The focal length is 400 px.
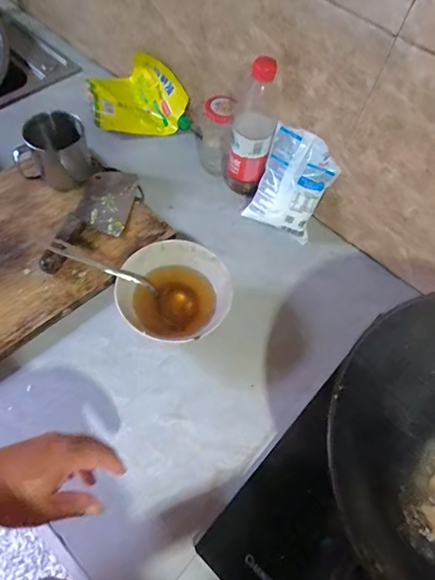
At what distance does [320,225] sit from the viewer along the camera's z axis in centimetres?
65.3

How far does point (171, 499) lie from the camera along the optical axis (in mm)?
462

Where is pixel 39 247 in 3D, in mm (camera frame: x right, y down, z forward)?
(-268, -63, 596)

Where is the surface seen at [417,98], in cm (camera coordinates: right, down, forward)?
(23.3, -22.3, 46.1)

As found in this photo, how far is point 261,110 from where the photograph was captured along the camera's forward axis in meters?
0.577

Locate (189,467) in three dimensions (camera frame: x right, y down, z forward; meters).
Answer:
(-0.034, 0.215, 0.479)

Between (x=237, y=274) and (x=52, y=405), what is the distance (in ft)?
1.066

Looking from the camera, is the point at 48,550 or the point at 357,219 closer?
the point at 48,550

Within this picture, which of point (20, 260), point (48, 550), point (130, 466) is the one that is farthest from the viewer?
point (20, 260)

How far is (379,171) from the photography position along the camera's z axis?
551 millimetres

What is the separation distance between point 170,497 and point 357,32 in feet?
1.920

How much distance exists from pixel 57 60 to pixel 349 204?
0.643 meters

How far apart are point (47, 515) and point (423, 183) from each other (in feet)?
1.835

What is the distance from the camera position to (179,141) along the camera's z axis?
2.526 ft

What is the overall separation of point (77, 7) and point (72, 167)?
1.130 ft

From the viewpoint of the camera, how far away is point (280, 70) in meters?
0.547

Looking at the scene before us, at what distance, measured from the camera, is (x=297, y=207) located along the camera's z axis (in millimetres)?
614

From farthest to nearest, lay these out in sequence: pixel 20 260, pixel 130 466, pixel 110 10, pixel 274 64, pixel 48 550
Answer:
1. pixel 110 10
2. pixel 20 260
3. pixel 274 64
4. pixel 130 466
5. pixel 48 550

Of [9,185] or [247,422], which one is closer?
[247,422]

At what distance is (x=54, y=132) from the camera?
1.963ft

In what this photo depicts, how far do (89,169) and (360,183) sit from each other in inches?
16.95

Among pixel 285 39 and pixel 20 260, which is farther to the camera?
pixel 20 260

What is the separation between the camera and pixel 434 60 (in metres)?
0.428
